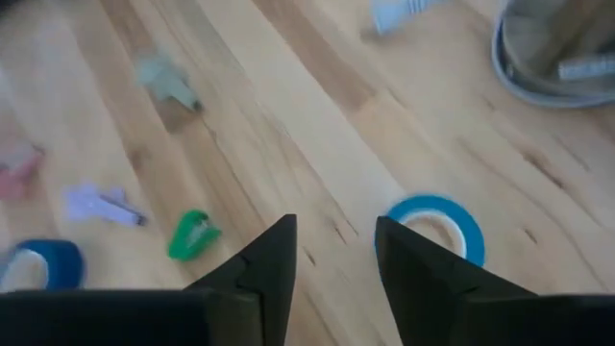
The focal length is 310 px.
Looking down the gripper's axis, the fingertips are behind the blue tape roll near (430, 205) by 8.1 centimetres.
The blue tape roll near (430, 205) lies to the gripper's right.
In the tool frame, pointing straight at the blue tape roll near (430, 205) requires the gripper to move down.
